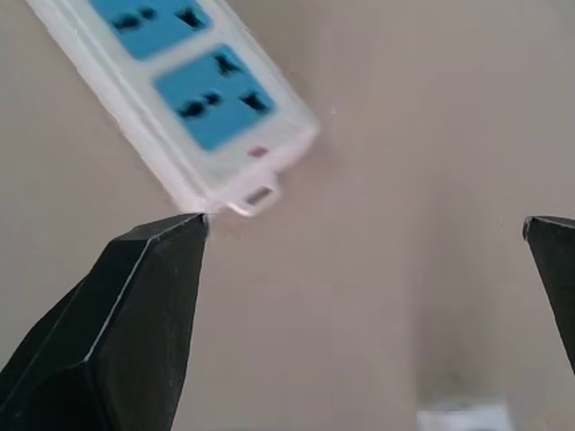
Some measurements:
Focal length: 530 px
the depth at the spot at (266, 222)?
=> 8.7 in.
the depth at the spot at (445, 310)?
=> 9.2 in.
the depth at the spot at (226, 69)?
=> 8.0 in.
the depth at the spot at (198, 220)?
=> 4.1 in.
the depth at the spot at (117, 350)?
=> 2.6 in.
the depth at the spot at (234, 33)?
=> 8.0 in.
